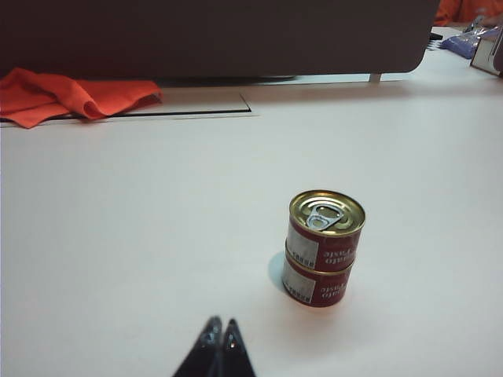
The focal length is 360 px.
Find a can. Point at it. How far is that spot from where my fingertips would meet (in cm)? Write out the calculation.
Where the fingertips would meet: pixel (223, 332), depth: about 9.5 cm
Can: pixel (327, 219), depth: about 24.8 cm
Ahead = object depth - fingertip depth = 24.8 - 9.5 = 15.3 cm
Right of the fingertips: about 5.7 cm
Down from the fingertips: about -1.7 cm
Straight-line distance = sqrt(ahead^2 + right^2 + down^2) = sqrt(15.3^2 + 5.7^2 + (-1.7)^2) = 16.4 cm
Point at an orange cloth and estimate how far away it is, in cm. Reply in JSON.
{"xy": [32, 97], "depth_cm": 56.8}
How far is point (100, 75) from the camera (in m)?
0.634
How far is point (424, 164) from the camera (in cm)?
48.3
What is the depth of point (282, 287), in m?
0.290
